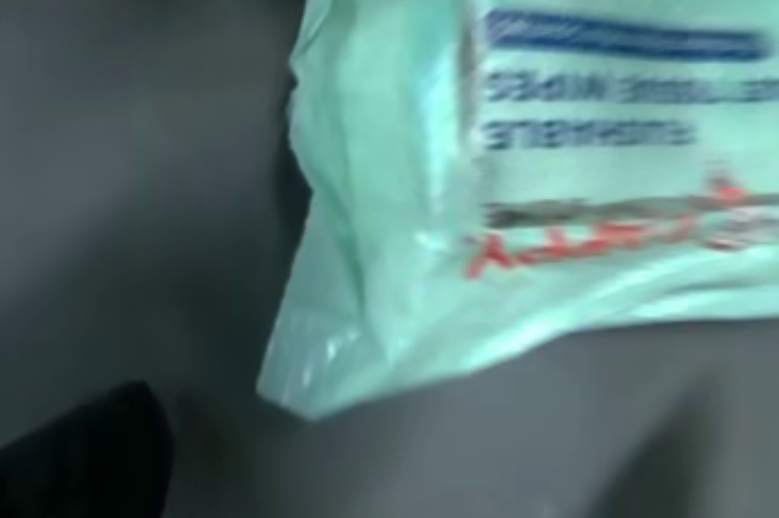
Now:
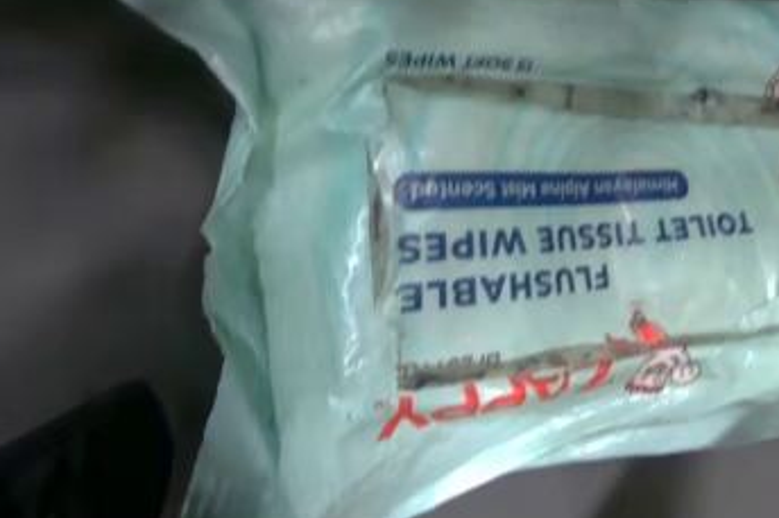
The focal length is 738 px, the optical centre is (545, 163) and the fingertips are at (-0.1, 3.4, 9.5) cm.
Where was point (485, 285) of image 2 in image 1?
[571, 129]
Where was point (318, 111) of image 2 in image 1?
out of view
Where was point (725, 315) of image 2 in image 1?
out of view
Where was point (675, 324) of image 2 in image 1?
[756, 184]
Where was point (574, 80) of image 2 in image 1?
out of view
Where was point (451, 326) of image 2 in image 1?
[538, 168]
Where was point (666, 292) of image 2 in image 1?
[747, 152]
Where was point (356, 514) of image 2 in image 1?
[442, 353]
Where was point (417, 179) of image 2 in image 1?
[504, 17]
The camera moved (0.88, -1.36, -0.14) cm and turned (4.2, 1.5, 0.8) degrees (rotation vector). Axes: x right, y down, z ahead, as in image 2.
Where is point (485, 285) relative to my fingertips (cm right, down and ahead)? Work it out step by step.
Same point in image 1: (571, 129)
Lens distortion: small
Corrected for the turn = (571, 129) rotated by (-4.2, -1.5, -0.8) degrees = (552, 183)
Disparity in y = 183 - 285 = -102 px
Pixels from centre = 183 - 163 = 20 px
Depth = (focal length × move down - pixels from centre × move ahead) / disparity = (738 × (-1.36) - 20 × (-0.14)) / (-102) = (-1003.68 - (-2.8)) / (-102) = -1000.88 / (-102) = 9.8 cm
Right of the camera = (x - centre x) × depth / focal length = (485 - 545) × 9.8 / 738 = -0.8 cm
Down from the camera = (y - centre y) × depth / focal length = (285 - 163) × 9.8 / 738 = 1.6 cm
From the fingertips = (right, down, depth) - fingertips = (-0.8, 1.6, 9.8) - (-0.1, 3.4, 9.5) = (-0.7, -1.8, 0.3) cm
Between the fingers? maybe
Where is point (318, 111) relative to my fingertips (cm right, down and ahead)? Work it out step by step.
Same point in image 1: out of view, so can't triangulate
Depth ≈ 9.8 cm
Right of the camera = (x - centre x) × depth / focal length = (318 - 545) × 9.8 / 738 = -3.0 cm
Down from the camera = (y - centre y) × depth / focal length = (111 - 163) × 9.8 / 738 = -0.7 cm
From the fingertips = (right, down, depth) - fingertips = (-3.0, -0.7, 9.8) - (-0.1, 3.4, 9.5) = (-2.9, -4.1, 0.3) cm
Between the fingers? no
